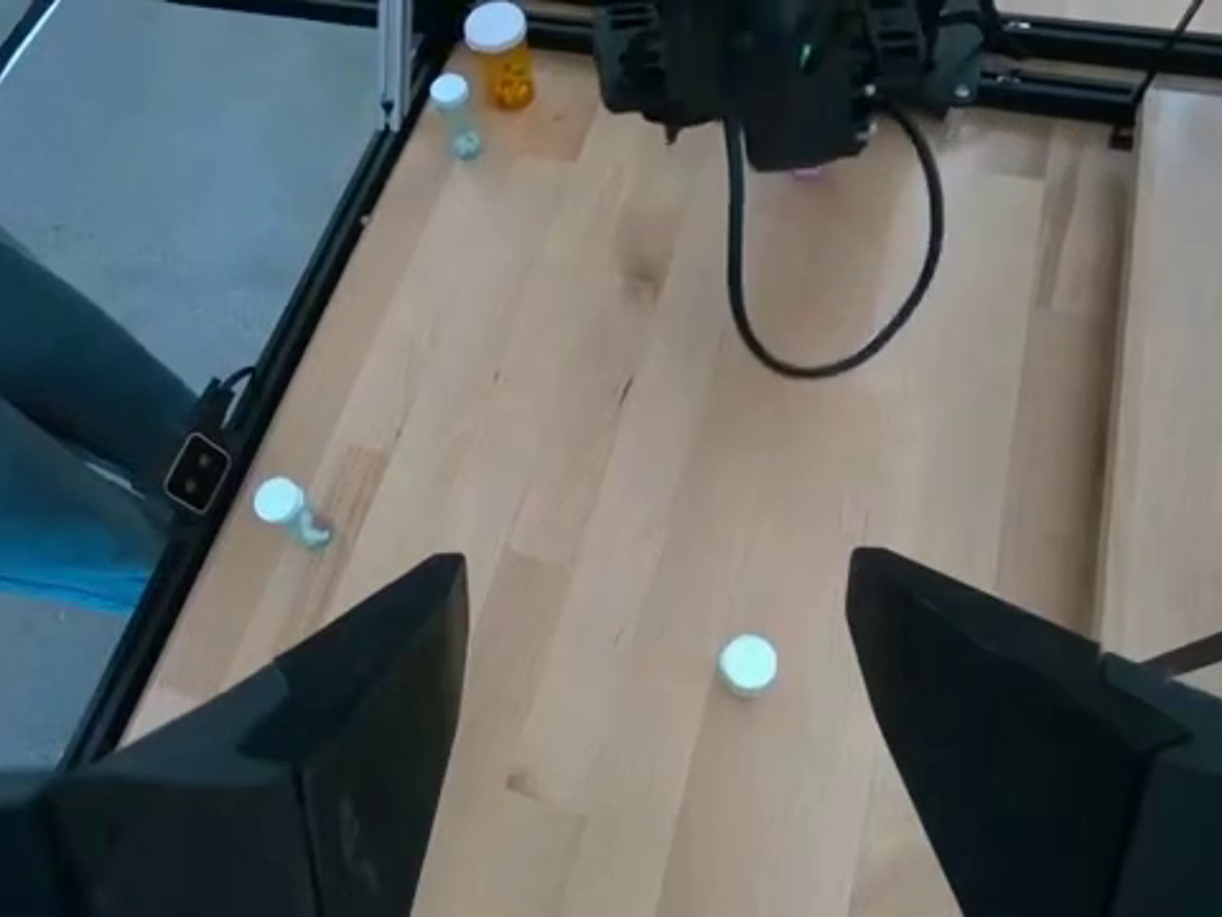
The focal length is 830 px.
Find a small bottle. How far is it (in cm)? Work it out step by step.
Pixel: (449, 90)
Opposite edges: (444, 74), (465, 158)
Apparent size = √((465 − 444)² + (158 − 74)²) = 87 px
Actual size ≈ 6.3 cm
Distance = focal length × actual size ÷ apparent size = 830 × 6.3 ÷ 87 = 60.1 cm
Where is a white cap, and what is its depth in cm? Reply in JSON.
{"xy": [749, 663], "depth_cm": 40.4}
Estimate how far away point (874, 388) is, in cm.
52.1
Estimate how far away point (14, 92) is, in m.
1.953
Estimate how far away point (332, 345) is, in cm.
58.9
